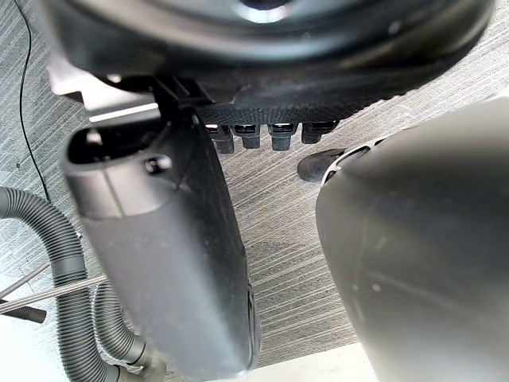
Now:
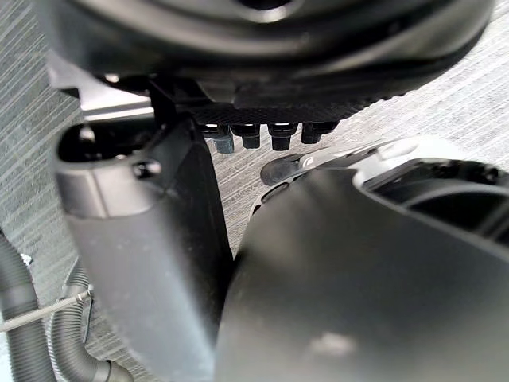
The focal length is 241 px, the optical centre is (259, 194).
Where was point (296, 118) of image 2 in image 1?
on the gripper
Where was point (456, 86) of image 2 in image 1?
out of view
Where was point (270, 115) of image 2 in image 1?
on the gripper
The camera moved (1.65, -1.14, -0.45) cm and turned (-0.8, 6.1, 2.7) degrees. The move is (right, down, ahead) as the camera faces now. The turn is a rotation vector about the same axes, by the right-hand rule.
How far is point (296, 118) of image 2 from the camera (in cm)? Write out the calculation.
Same point in image 1: it moves with the camera, so can't triangulate
Estimated depth ≈ 9.1 cm
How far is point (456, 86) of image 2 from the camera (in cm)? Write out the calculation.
Same point in image 1: out of view, so can't triangulate
Estimated depth ≈ 54.1 cm
